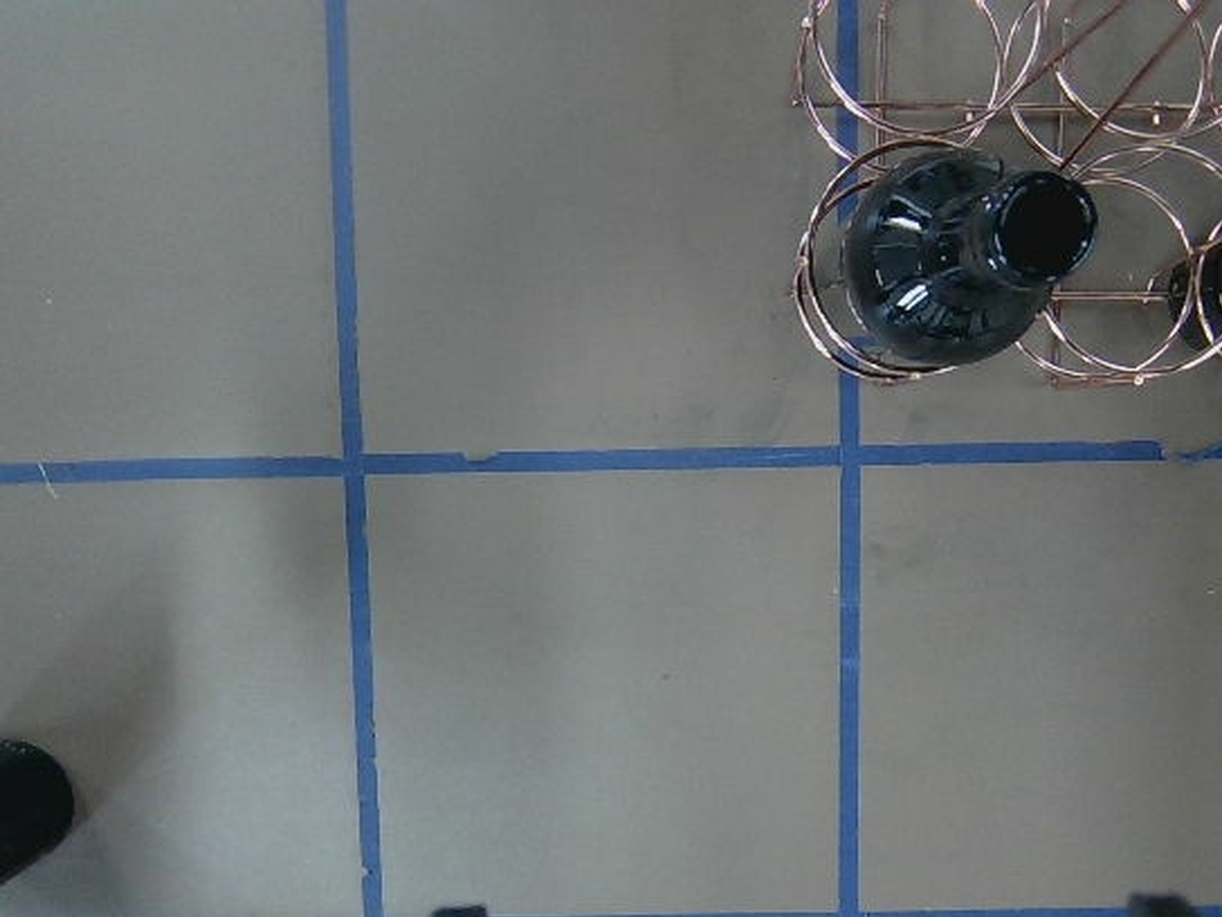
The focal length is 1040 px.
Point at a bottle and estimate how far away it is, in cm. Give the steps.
Position in the image: (940, 203)
Edges: (875, 182), (1039, 312)
Apparent size = √((1039 − 875)² + (312 − 182)²) = 209 px
Actual size ≈ 6.9 cm
Depth = focal length × actual size / apparent size = 1040 × 6.9 / 209 = 34.3 cm
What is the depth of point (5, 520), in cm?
52.0
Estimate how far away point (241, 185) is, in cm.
50.1
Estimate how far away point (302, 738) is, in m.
0.530
